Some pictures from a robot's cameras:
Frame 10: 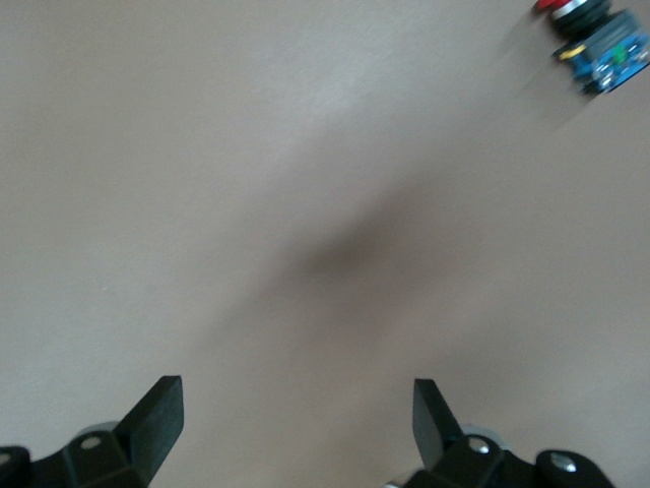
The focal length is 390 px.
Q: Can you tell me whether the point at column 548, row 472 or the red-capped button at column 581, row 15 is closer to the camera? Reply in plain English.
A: Of the red-capped button at column 581, row 15 and the point at column 548, row 472, the one nearer the lens is the point at column 548, row 472.
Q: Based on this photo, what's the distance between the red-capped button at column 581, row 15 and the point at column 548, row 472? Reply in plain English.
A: From the red-capped button at column 581, row 15 to the point at column 548, row 472 it is 28.2 centimeters.
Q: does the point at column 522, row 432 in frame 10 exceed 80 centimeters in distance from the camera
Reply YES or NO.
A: NO
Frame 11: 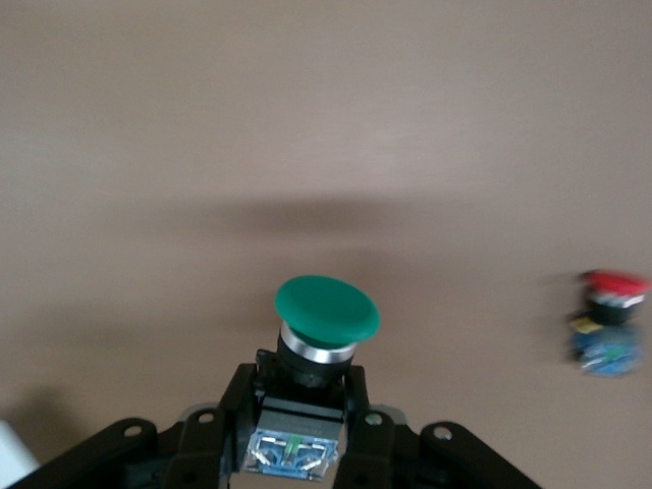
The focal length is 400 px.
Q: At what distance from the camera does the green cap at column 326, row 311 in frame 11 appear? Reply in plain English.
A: The green cap at column 326, row 311 in frame 11 appears at a camera distance of 13.7 centimeters.
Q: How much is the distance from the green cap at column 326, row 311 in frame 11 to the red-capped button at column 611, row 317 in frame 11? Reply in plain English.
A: The distance from the green cap at column 326, row 311 in frame 11 to the red-capped button at column 611, row 317 in frame 11 is 27.6 centimeters.
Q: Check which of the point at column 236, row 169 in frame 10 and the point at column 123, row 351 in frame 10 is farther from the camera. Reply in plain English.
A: Comparing the point at column 236, row 169 in frame 10 with the point at column 123, row 351 in frame 10, the object at greater depth is the point at column 123, row 351 in frame 10.
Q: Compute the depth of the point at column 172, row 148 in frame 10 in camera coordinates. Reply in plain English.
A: Relative to the camera, the point at column 172, row 148 in frame 10 sits at a depth of 31.4 centimeters.
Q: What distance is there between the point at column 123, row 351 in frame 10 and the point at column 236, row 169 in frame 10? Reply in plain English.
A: The 3D distance between the point at column 123, row 351 in frame 10 and the point at column 236, row 169 in frame 10 comes to 20.8 centimeters.
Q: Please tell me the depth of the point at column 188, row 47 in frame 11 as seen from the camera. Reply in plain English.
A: The point at column 188, row 47 in frame 11 is at a depth of 30.7 centimeters.
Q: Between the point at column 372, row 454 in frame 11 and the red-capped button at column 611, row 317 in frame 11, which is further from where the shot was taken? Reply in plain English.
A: Of the pair the red-capped button at column 611, row 317 in frame 11 and the point at column 372, row 454 in frame 11, the one farther out is the red-capped button at column 611, row 317 in frame 11.
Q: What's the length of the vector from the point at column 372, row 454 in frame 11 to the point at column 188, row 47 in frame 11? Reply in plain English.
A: The Euclidean distance from the point at column 372, row 454 in frame 11 to the point at column 188, row 47 in frame 11 measures 31.9 centimeters.
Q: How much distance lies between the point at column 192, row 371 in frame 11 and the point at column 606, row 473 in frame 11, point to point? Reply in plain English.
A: The distance separating the point at column 192, row 371 in frame 11 and the point at column 606, row 473 in frame 11 is roughly 38.3 centimeters.
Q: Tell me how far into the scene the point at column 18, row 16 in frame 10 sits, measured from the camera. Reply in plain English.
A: The camera sees the point at column 18, row 16 in frame 10 at a depth of 29.3 centimeters.
